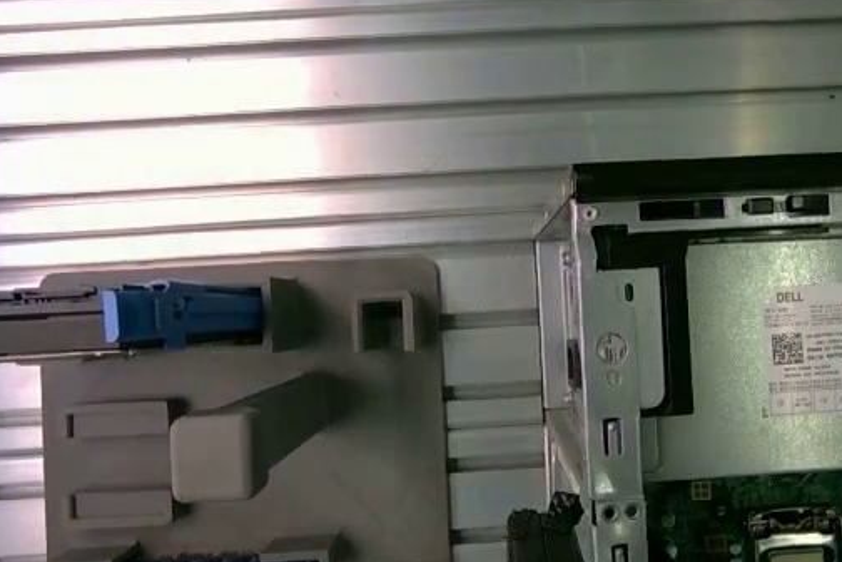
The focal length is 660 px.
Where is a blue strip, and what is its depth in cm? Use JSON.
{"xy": [186, 313], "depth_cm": 24.4}
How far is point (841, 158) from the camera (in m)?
0.204
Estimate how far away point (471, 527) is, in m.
0.364
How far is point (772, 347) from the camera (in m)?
0.214
